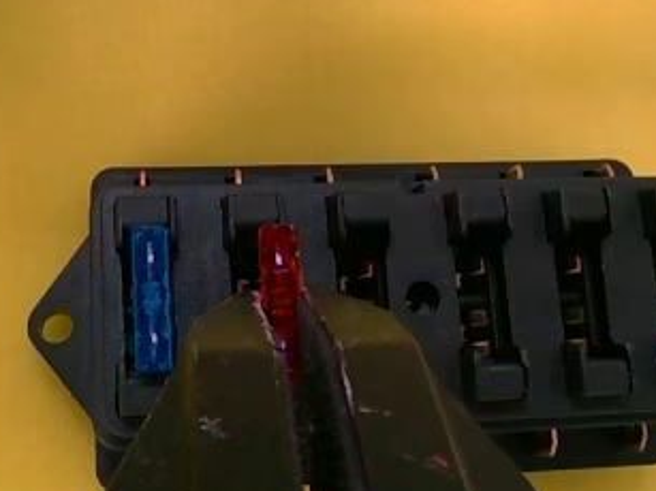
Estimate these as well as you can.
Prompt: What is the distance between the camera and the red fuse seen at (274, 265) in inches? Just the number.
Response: 4.5

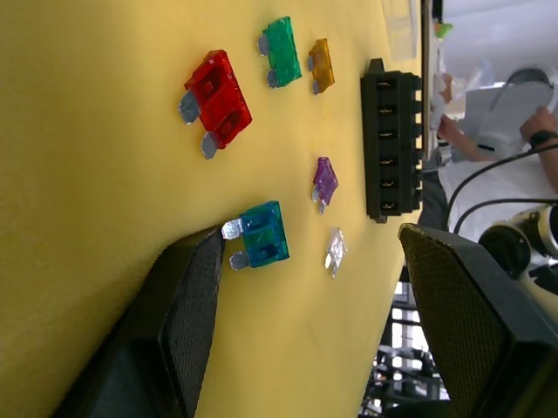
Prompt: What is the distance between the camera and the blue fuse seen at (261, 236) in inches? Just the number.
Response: 3.9

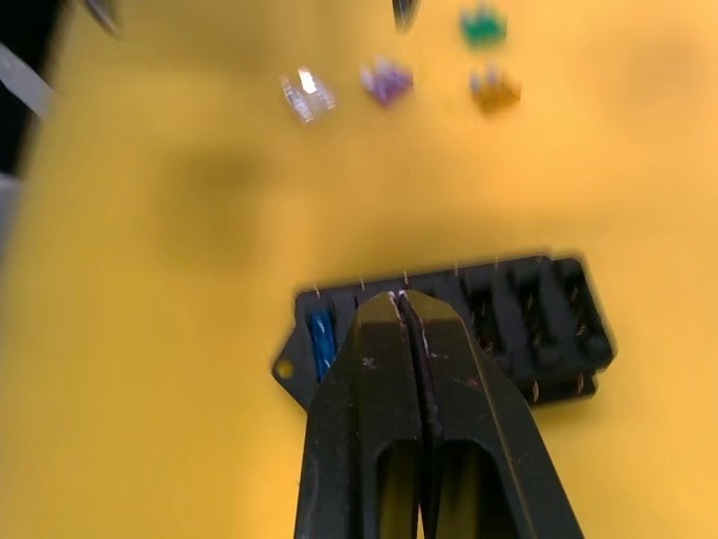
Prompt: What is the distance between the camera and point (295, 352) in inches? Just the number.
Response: 5.1

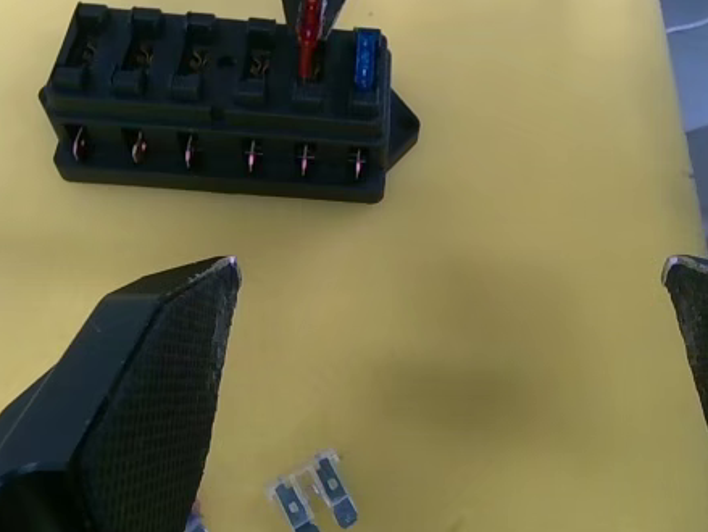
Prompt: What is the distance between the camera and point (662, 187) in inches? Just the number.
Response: 7.8

